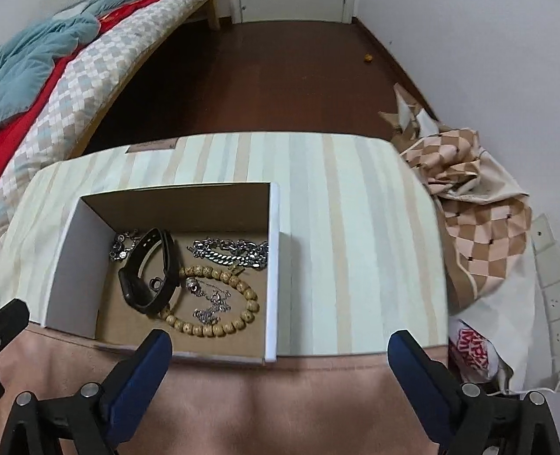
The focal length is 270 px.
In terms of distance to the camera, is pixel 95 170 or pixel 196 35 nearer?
pixel 95 170

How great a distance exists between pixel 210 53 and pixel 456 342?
1.789 metres

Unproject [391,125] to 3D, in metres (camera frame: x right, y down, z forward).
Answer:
(0.323, -0.306, 0.702)

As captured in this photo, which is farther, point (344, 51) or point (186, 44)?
point (186, 44)

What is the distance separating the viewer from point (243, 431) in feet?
0.533

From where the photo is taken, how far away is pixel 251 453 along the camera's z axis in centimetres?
15.3

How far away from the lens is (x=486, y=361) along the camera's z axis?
38.9 cm

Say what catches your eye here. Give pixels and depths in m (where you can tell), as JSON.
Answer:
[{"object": "thick silver chain", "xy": [233, 250]}, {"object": "shallow cardboard box", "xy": [71, 257], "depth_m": 0.176}, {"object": "power strip", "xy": [553, 274]}, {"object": "thin silver necklace", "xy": [215, 301]}, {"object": "black watch band", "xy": [152, 270]}, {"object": "pink cloth", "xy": [281, 432], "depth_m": 0.162}]

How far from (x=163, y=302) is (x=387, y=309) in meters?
0.188

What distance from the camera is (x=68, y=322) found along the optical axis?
16.1 cm

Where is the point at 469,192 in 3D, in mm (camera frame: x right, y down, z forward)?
(452, -98, 529)

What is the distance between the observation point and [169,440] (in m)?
0.155

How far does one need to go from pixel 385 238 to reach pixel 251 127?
864mm

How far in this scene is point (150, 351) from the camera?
0.274 feet

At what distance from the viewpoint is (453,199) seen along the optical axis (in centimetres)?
54.3

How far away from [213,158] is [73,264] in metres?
0.186

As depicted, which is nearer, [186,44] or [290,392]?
[290,392]

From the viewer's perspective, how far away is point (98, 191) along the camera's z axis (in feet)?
0.910
